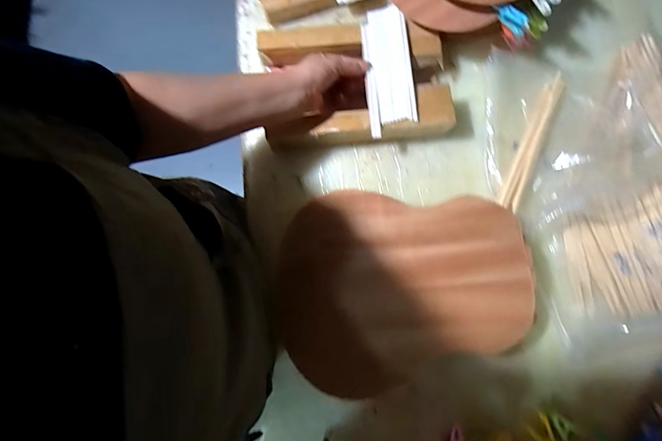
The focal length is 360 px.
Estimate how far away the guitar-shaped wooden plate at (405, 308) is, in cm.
46.6
